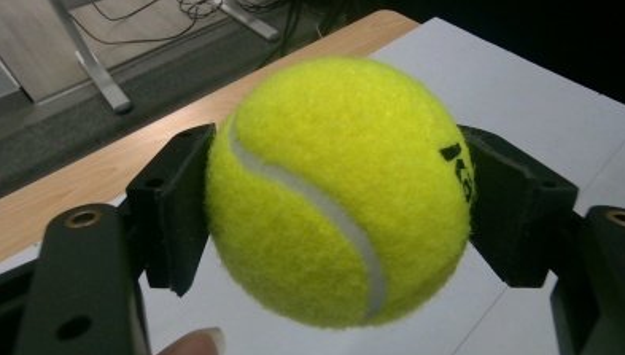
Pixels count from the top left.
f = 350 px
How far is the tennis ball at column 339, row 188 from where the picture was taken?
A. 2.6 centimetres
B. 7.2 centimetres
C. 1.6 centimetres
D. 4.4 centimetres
B. 7.2 centimetres
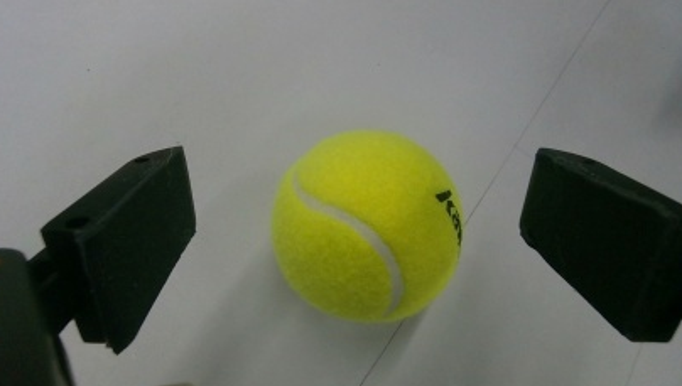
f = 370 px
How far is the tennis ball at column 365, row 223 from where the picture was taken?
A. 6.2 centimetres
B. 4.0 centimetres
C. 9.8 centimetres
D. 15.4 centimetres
C. 9.8 centimetres
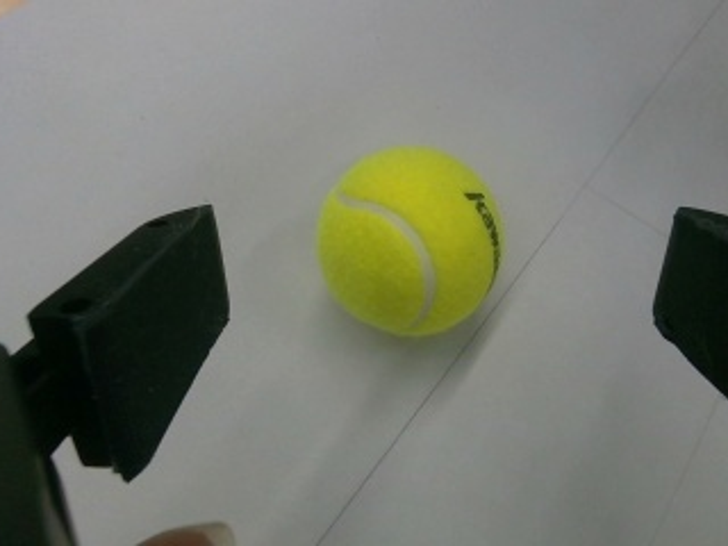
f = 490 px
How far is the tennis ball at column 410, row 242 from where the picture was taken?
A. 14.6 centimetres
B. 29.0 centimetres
A. 14.6 centimetres
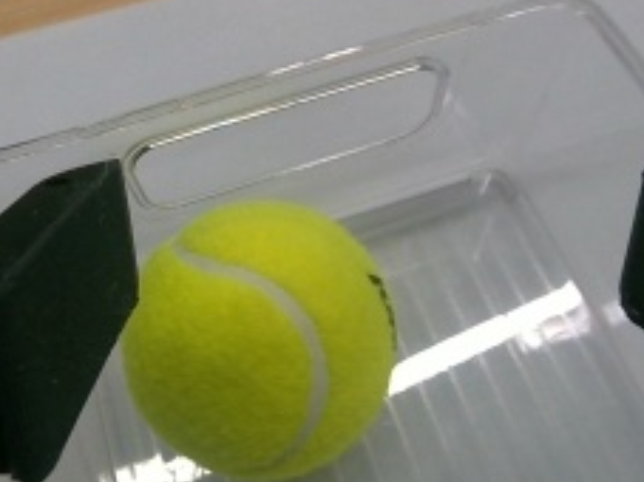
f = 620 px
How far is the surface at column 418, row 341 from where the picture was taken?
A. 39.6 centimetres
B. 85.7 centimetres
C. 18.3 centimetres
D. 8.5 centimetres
C. 18.3 centimetres
